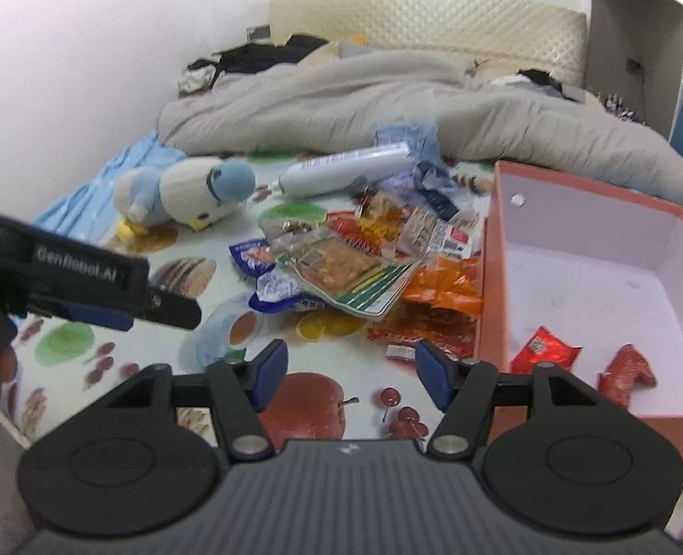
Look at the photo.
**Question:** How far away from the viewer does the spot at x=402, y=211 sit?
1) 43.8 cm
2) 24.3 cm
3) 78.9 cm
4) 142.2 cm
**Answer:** 1

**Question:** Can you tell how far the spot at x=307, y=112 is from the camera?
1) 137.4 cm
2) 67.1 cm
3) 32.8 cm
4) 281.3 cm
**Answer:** 2

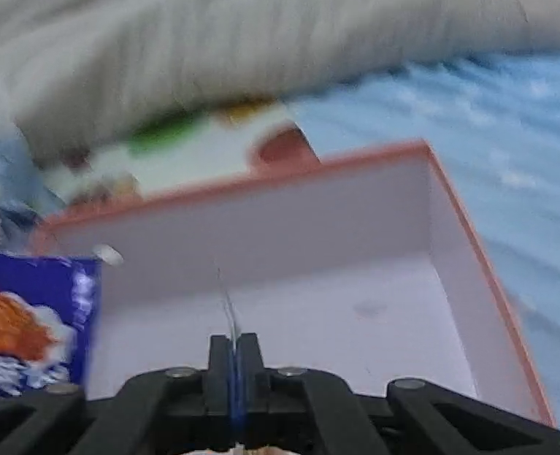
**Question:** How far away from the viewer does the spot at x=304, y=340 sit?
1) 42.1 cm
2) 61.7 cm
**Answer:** 1

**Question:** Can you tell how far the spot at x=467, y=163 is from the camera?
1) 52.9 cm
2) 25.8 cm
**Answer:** 1

